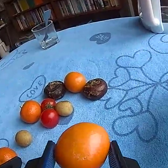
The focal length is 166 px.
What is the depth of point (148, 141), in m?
0.184
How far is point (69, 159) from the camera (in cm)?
9.9
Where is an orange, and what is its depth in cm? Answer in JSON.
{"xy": [82, 149], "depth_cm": 10.0}
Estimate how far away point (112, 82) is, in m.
0.283
